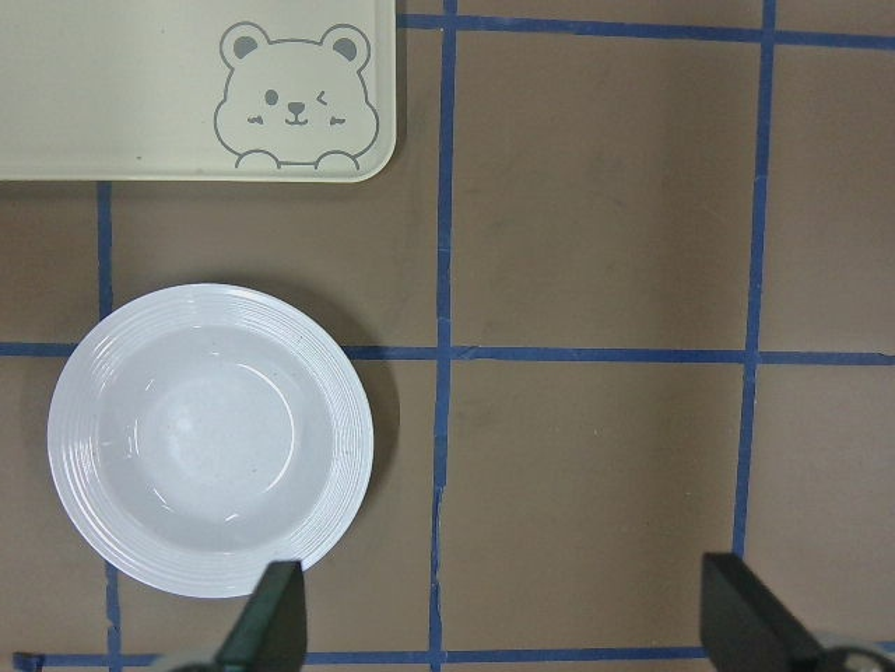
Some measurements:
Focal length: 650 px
To line up with the plate at (210,430), should the gripper head left or head right?

left

Tell me: which way should the gripper move sideways to avoid the tray at (122,90), left or right?

right

The tray at (122,90) doesn't move. Which direction in the frame, up or down, does the plate at (210,430) have to travel to reach it?

up

